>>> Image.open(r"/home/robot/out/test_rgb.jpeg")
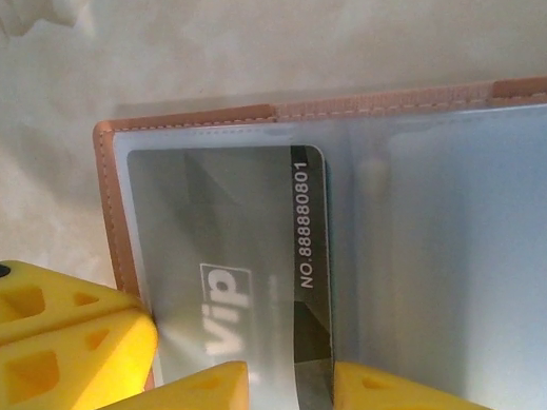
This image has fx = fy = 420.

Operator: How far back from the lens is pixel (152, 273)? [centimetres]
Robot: 11.3 centimeters
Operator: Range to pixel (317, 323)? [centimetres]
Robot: 8.9 centimeters
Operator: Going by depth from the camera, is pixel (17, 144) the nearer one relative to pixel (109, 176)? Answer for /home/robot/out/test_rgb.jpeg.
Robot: no
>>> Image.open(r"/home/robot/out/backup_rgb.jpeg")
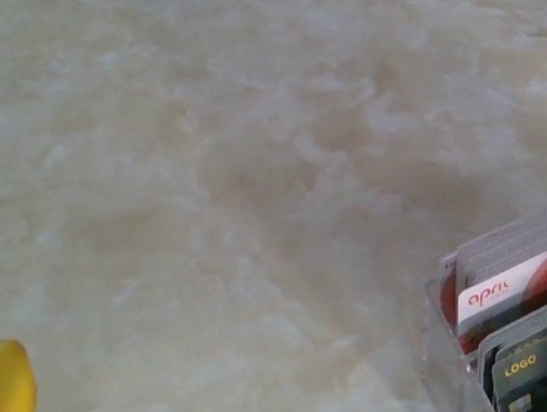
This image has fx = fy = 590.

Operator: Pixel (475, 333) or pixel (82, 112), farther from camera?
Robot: pixel (82, 112)
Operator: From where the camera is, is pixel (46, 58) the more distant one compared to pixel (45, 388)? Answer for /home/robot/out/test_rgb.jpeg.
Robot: yes
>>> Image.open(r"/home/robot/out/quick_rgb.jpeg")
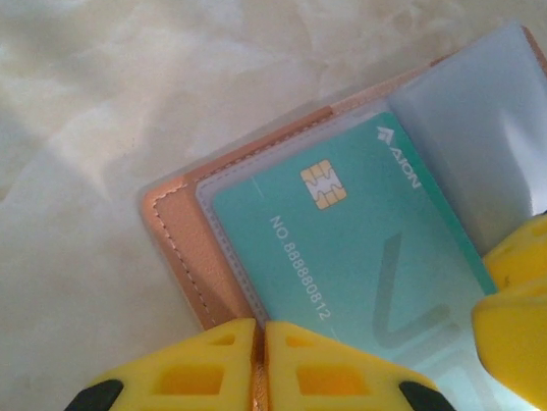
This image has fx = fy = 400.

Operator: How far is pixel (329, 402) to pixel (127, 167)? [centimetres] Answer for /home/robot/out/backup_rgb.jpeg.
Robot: 18.2 centimeters
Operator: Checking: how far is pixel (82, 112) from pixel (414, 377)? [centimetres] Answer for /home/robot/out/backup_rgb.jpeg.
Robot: 26.0 centimeters
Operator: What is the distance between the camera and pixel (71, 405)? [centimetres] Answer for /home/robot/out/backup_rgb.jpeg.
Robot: 29.2 centimeters
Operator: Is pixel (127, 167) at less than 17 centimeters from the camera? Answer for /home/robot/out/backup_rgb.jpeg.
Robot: no
